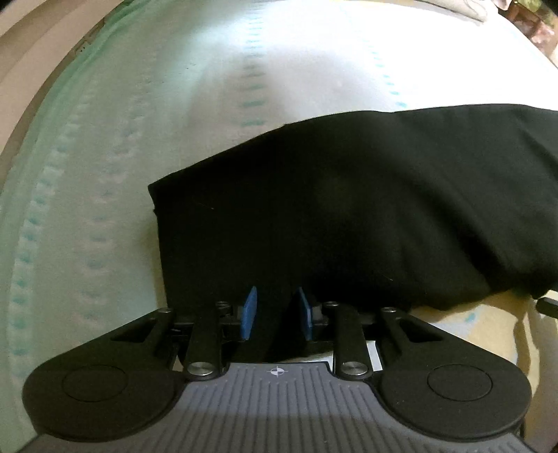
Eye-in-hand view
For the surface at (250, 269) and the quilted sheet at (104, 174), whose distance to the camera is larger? the quilted sheet at (104, 174)
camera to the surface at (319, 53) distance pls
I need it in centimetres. 26.5 centimetres
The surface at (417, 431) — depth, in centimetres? 3.5 centimetres
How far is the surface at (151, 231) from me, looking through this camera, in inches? 7.7 inches
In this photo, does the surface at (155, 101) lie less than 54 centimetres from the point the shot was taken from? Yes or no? yes
